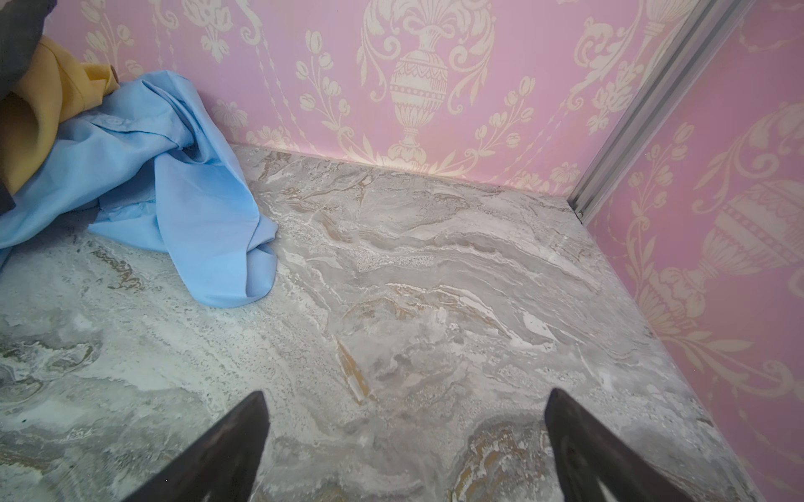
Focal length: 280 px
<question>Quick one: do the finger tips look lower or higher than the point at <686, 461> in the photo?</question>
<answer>higher</answer>
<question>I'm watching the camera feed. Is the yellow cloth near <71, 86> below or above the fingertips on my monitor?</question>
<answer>above</answer>
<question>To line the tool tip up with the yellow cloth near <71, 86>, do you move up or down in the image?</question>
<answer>up</answer>
